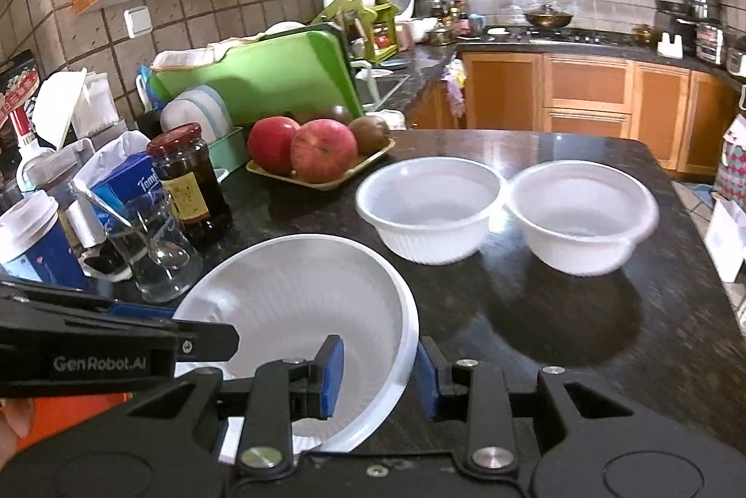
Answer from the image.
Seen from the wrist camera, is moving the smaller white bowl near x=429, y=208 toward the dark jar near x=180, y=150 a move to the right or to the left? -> Left.
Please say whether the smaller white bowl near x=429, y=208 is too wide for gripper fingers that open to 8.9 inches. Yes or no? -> No.
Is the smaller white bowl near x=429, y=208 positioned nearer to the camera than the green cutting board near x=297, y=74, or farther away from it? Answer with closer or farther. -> Closer.
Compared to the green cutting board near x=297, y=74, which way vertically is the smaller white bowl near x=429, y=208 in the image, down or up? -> Down.
